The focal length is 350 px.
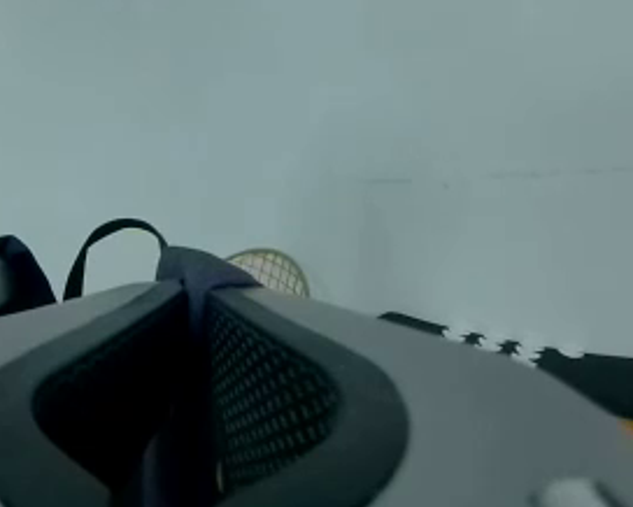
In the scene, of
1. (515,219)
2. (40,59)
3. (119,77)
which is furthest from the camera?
(119,77)

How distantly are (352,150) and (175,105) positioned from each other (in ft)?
2.258

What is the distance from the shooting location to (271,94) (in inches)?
32.12

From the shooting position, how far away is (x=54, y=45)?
835 millimetres

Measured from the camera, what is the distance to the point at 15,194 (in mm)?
893

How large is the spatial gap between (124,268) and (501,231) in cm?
118.3

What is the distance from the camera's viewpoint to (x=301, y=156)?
83.9 centimetres

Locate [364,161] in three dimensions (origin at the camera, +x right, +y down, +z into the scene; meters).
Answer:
(0.104, -0.185, 0.742)

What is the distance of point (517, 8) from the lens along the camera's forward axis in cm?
45.3

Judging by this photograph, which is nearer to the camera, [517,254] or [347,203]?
[517,254]

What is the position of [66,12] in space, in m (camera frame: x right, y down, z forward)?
(-0.871, -0.813, 0.824)

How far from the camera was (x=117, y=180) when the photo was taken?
3.738 ft

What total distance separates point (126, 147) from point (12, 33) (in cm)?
60.5

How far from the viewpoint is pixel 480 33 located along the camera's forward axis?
19.84 inches

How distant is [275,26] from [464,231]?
609 millimetres

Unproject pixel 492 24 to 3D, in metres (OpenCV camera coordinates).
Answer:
(0.308, -0.332, 0.487)

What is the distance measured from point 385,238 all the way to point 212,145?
1.930 feet

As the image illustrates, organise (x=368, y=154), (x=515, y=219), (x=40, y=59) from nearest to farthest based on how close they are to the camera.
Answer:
(x=515, y=219)
(x=368, y=154)
(x=40, y=59)

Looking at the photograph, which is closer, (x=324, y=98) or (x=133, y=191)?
(x=324, y=98)

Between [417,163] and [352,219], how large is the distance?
0.202 meters

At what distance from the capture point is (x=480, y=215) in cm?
64.3

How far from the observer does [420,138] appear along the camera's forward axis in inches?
25.63

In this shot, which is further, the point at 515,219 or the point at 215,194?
the point at 215,194
